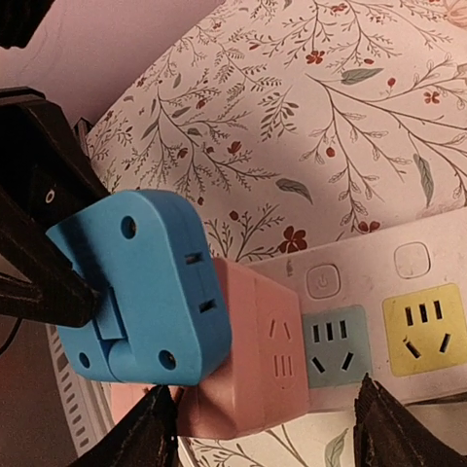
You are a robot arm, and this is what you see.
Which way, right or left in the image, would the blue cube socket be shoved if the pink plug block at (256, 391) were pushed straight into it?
left
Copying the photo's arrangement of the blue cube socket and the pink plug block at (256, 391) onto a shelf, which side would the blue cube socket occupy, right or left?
left
